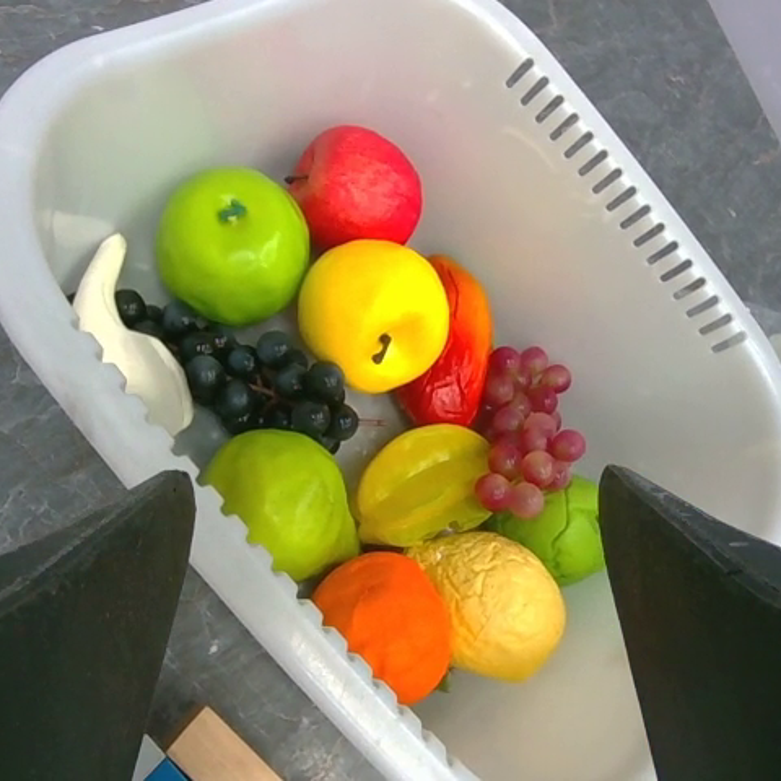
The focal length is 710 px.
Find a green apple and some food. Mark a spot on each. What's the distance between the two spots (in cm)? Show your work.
Green apple: pixel (235, 231), depth: about 32.5 cm
Food: pixel (373, 300), depth: about 33.6 cm
Offset in the image plane: about 7.0 cm
Depth offset = 33.6 - 32.5 = 1.1 cm
Straight-line distance = sqrt(offset in the image plane^2 + depth offset^2) = sqrt(7.0^2 + 1.1^2) = 7.1 cm
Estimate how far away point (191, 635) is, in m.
0.33
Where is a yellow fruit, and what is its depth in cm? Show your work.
Position in the image: (493, 581)
Edge pixels: (467, 532), (528, 678)
Size in the image = sqrt((528 - 467)^2 + (678 - 532)^2) = 158 px
Real size: about 7.4 cm
Depth = focal length * real size / size in the image = 710 * 7.4 / 158 = 33.3 cm
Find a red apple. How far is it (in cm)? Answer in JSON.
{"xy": [353, 179], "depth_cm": 36.8}
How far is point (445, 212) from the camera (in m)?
0.43
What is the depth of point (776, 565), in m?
0.09
